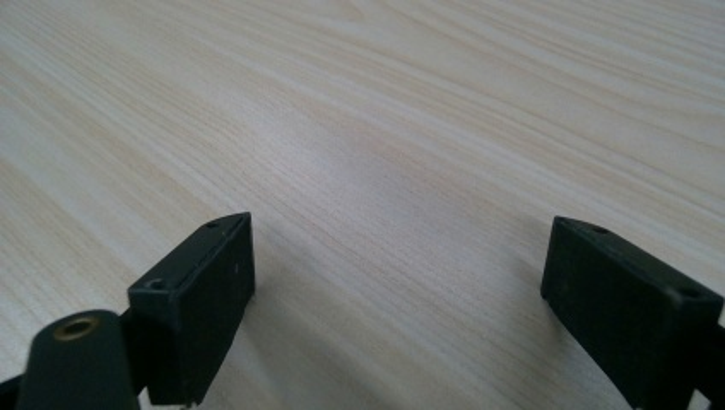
Question: Estimate the distance from the camera to the point at (x=525, y=349). Report lengths in inches. Spell it out.
Answer: four inches

Question: In terms of distance to the camera, which is greater: the point at (x=402, y=72) or the point at (x=551, y=308)?
Answer: the point at (x=402, y=72)

Question: Tell me the depth offset from the point at (x=24, y=257) to the point at (x=154, y=38). Report lengths in inches. Spell it out.
Answer: two inches

